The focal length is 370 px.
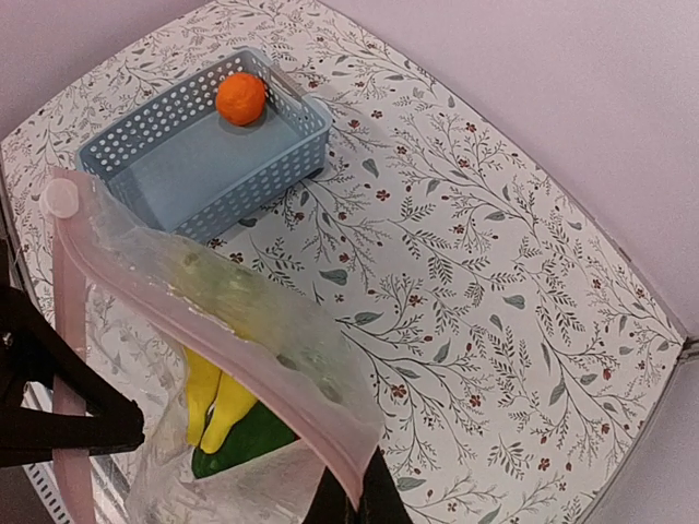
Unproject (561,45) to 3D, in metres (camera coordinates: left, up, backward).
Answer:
(-0.266, 0.270, -0.364)

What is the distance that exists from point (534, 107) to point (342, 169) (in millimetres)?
298

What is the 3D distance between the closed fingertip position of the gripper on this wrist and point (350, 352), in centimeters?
31.1

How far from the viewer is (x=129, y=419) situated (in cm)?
11.7

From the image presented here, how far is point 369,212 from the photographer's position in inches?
18.32

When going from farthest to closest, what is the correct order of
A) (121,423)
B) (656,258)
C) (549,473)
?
(656,258) > (549,473) > (121,423)

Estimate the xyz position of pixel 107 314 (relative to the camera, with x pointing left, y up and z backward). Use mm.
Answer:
(307, -70, -397)

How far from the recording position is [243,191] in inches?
15.77

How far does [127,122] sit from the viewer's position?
0.417m

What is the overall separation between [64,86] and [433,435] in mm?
930

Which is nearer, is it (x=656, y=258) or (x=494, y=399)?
(x=494, y=399)

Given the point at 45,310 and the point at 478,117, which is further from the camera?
the point at 478,117

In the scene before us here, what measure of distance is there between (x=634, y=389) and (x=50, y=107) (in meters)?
1.107

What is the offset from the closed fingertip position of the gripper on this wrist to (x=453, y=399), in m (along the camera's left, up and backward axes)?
(-0.114, -0.105, -0.295)

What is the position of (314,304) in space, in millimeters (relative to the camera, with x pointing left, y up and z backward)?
(42, -50, -416)

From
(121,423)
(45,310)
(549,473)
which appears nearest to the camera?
(121,423)

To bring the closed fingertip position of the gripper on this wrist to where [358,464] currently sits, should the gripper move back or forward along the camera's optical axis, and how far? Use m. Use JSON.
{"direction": "back", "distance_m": 0.017}

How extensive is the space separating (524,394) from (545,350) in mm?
62

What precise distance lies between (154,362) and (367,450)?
38.7 centimetres

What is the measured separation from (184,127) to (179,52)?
21.5 centimetres

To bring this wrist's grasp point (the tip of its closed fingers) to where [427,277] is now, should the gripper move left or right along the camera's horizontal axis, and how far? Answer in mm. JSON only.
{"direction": "right", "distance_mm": 90}

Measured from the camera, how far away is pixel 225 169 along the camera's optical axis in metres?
0.477

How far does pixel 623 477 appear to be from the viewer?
1.151 ft

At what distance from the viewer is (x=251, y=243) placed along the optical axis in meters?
0.442

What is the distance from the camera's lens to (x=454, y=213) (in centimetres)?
47.2

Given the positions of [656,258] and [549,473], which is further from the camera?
[656,258]

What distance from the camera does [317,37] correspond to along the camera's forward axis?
0.592 m
